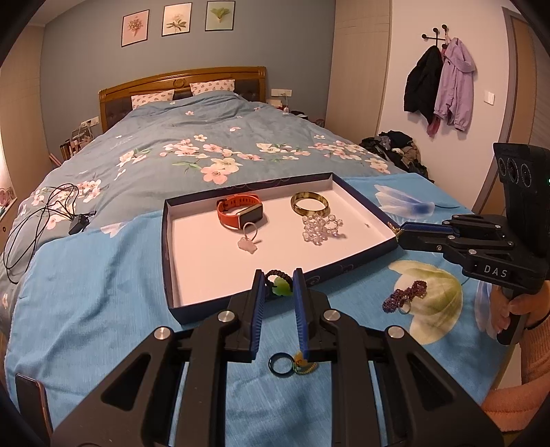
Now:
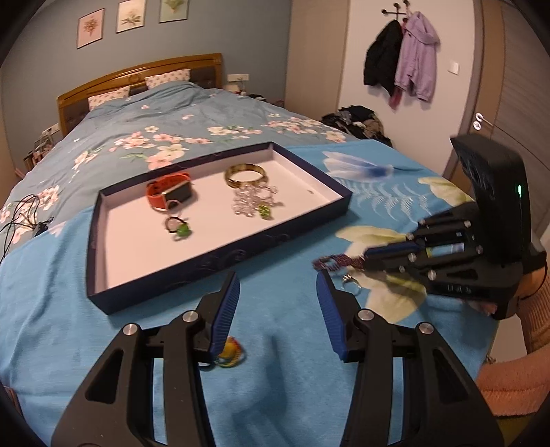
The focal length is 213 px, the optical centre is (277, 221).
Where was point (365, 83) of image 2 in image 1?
[405, 109]
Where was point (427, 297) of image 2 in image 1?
[455, 325]
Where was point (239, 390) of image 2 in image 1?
[310, 393]
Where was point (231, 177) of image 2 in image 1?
[297, 204]
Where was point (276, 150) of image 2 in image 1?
[335, 180]
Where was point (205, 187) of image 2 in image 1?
[272, 211]
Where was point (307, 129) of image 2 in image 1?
[352, 155]
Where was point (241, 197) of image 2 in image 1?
[309, 225]
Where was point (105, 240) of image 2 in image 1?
[173, 250]
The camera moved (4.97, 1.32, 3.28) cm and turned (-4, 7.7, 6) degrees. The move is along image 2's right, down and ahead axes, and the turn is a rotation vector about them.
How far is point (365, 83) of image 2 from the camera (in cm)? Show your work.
Match in image 1: (405, 109)
Lens distortion: too large to triangulate
Estimated depth ≈ 135.4 cm
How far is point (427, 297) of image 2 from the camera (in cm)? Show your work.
Match in image 1: (455, 325)
Lens distortion: too large to triangulate
Estimated depth ≈ 16.8 cm
